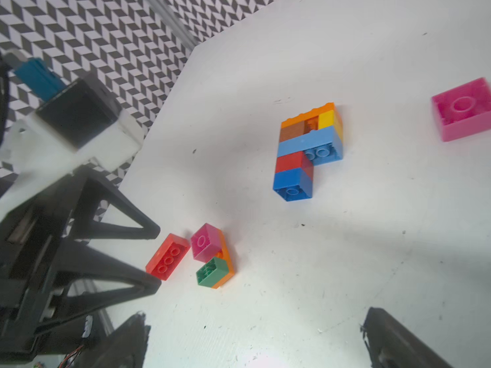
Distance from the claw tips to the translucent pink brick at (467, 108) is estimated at 0.209 meters.
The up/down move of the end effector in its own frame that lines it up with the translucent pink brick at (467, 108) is 0.068 meters up.
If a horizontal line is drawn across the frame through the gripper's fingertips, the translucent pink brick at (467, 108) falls above it.
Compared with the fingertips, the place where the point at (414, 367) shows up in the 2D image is lower.
